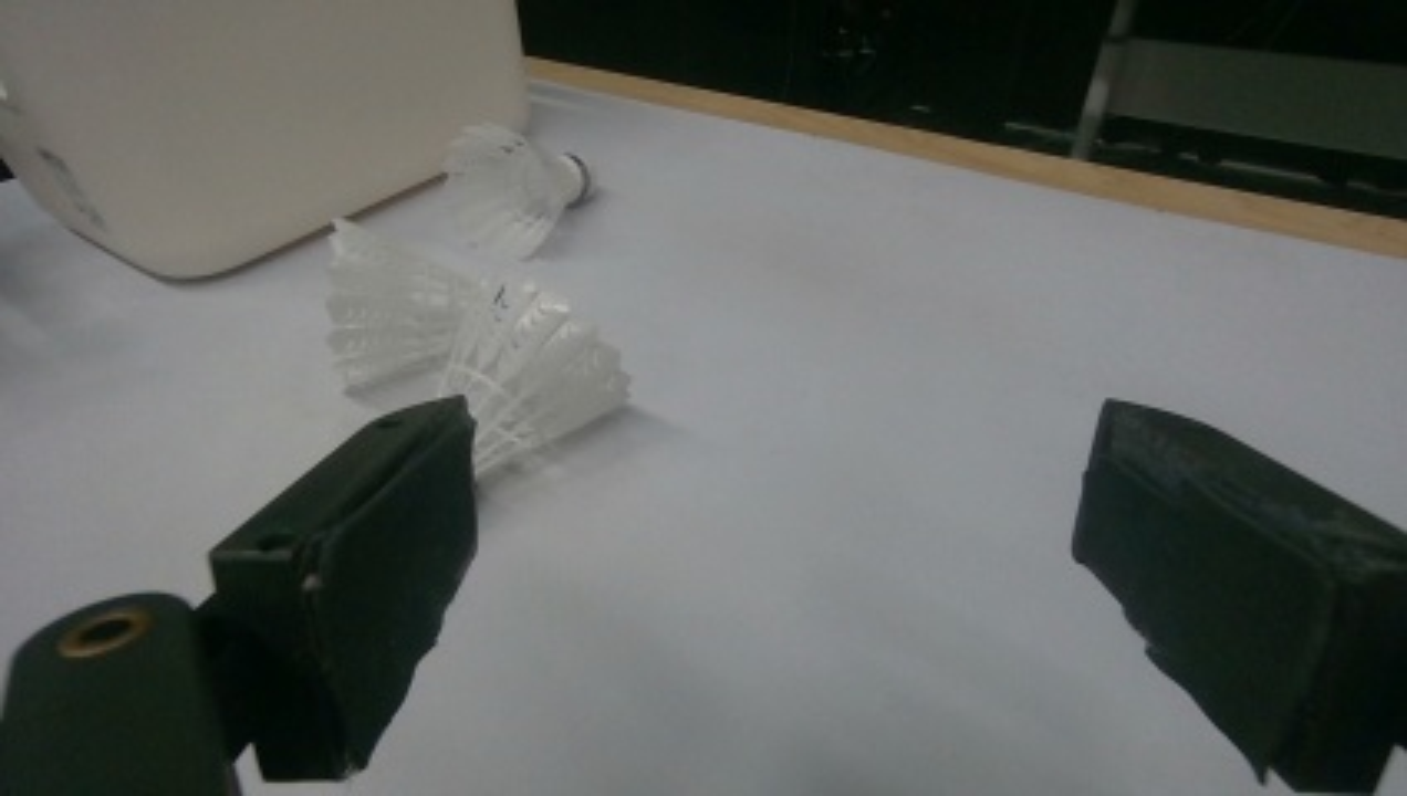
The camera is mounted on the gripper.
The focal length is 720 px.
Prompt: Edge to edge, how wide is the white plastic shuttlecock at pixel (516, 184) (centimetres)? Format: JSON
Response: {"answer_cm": 5.9}

